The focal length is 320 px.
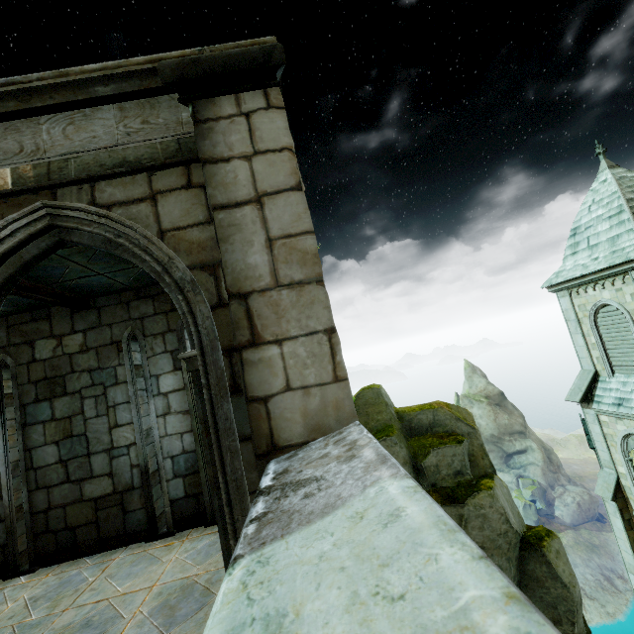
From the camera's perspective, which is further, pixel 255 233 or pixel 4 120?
pixel 4 120

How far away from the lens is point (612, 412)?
15.0 metres

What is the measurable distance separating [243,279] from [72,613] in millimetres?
4705

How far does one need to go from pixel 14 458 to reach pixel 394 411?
6584 mm

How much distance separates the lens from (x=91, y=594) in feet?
13.3

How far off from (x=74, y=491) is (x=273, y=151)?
6.31 m

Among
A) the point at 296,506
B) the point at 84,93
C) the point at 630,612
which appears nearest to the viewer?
the point at 296,506

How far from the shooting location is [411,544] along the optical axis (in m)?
0.75

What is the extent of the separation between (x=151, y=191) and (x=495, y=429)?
76366 mm

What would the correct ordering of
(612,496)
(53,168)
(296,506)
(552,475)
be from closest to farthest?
1. (296,506)
2. (53,168)
3. (612,496)
4. (552,475)

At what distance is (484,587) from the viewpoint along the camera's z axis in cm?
56

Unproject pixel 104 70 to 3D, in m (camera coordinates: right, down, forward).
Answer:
(-1.91, -2.21, 2.85)

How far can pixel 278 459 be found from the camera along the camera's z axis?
2031 mm

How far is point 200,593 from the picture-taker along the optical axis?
3.57 meters

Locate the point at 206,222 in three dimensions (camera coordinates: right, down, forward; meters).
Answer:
(-0.93, -0.80, 2.68)

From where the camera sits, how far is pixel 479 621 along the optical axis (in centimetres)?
51

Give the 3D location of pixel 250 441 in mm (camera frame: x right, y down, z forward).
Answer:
(-514, 956, 2438)

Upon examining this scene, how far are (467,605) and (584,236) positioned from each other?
21.3 metres

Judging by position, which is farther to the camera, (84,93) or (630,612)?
(630,612)

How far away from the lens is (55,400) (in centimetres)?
551

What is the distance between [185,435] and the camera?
551cm

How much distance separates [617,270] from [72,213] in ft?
63.0

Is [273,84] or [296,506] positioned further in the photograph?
[273,84]
